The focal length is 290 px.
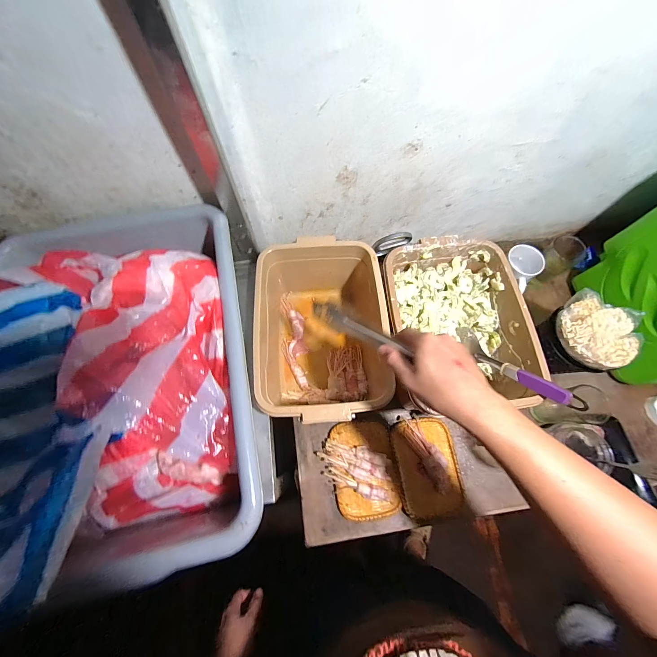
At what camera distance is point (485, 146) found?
1.626 feet

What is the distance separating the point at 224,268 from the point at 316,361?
320mm

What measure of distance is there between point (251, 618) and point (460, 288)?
0.728 metres

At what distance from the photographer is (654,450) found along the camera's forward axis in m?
0.619

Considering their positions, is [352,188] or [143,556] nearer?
[143,556]

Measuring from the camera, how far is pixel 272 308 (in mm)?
704

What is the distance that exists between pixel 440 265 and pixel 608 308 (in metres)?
0.313

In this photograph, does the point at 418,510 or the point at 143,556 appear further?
the point at 418,510

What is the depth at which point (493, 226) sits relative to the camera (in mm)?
706

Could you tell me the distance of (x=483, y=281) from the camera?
60.2 cm

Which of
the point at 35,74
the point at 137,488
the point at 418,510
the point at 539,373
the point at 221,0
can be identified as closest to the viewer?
the point at 221,0

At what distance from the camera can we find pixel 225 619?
19.72 inches

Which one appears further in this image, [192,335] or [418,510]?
[418,510]

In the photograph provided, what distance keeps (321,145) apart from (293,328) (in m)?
0.385

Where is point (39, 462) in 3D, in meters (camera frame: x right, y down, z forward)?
(-0.307, 0.143, 0.304)

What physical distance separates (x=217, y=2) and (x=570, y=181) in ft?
2.326

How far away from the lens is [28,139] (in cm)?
38.3

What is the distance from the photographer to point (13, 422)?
33.4 centimetres

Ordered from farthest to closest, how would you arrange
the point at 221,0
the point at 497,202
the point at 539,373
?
the point at 497,202 → the point at 539,373 → the point at 221,0

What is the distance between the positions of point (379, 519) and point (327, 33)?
2.507 feet

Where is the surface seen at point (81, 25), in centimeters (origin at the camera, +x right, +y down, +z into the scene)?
(-25.2, -31.0, 29.2)

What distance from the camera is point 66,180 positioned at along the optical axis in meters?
0.444

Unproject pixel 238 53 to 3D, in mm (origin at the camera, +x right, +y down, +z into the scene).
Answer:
(-104, -318, 330)
